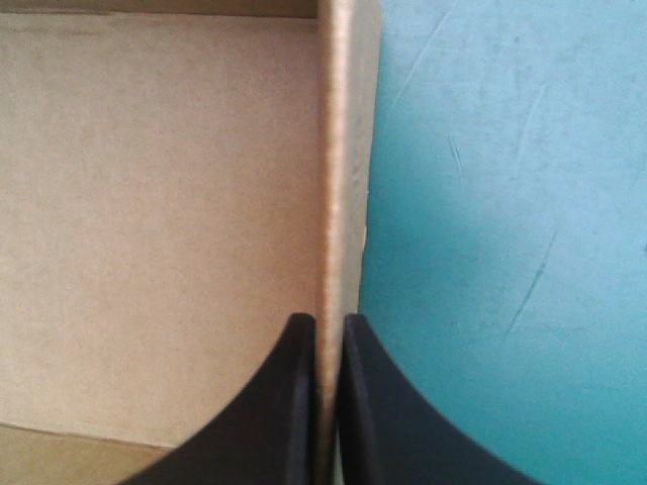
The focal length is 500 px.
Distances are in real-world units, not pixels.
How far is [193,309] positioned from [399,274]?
8.4cm

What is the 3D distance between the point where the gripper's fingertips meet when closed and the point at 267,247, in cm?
7.7

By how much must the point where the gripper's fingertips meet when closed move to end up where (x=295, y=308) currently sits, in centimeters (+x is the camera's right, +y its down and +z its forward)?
(-1.2, 0.3, 7.5)

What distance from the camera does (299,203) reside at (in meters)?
0.188

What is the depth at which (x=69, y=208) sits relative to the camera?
0.201 meters

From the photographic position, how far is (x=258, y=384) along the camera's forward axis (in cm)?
8.6

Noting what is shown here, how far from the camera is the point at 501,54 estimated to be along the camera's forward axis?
0.176m

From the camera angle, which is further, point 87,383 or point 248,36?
point 87,383

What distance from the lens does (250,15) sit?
17.7 cm

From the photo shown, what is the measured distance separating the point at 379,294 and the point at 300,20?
106 mm

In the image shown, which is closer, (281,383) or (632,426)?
(281,383)

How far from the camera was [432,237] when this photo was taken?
190 millimetres

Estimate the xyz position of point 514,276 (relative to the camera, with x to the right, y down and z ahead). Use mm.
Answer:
(71, 21, 187)

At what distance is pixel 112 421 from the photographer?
221mm

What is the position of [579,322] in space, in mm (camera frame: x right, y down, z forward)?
(95, 38, 186)

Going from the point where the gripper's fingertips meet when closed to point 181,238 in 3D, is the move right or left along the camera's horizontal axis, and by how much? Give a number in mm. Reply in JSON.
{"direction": "left", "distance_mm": 57}

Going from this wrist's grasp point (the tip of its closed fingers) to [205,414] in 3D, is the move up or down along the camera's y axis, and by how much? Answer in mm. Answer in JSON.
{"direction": "down", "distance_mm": 51}

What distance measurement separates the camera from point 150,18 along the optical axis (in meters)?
0.182

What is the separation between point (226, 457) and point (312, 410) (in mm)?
33

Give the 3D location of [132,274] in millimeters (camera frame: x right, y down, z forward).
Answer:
(-77, 23, 203)

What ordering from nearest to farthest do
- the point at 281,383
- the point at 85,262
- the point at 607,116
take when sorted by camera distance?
the point at 281,383
the point at 607,116
the point at 85,262

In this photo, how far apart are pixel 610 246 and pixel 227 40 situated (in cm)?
15.5

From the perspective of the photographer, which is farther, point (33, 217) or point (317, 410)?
point (33, 217)

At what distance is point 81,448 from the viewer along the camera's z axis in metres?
0.220

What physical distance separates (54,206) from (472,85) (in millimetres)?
168

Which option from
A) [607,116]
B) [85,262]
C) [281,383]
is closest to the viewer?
[281,383]

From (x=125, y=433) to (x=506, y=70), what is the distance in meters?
0.215
